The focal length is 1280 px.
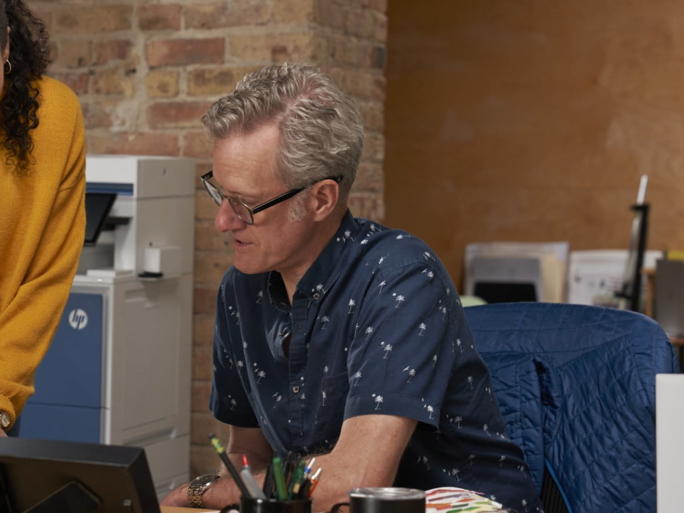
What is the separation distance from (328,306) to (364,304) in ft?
0.25

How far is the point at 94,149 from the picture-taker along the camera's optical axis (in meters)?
3.77

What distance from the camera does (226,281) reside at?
72.3 inches

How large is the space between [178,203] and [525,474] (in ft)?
6.55

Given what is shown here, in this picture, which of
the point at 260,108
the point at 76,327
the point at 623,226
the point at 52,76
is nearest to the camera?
the point at 260,108

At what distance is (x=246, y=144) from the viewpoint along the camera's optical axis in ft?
5.39

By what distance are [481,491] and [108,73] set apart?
2382 millimetres

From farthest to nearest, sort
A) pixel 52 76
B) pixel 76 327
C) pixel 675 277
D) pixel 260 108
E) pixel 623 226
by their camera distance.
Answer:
pixel 623 226 > pixel 675 277 > pixel 52 76 > pixel 76 327 > pixel 260 108

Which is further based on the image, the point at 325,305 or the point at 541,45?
the point at 541,45

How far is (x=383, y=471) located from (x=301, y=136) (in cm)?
44

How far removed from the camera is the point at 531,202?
6207 mm

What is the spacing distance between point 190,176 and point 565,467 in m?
2.01

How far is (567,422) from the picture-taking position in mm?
1830

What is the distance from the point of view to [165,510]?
148 centimetres

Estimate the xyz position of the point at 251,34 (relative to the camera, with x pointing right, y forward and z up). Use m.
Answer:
(-0.26, 3.58, 0.62)

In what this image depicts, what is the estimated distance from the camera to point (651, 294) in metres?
5.84

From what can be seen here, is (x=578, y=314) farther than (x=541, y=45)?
No

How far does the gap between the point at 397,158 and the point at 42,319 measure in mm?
4541

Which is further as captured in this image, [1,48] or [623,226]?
[623,226]

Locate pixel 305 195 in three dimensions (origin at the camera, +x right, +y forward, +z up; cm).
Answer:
(-5, 167, 8)

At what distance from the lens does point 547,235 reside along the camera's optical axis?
6.20 meters

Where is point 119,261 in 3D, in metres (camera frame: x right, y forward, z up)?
(-0.59, 3.36, -0.01)

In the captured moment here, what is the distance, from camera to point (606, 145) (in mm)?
6128
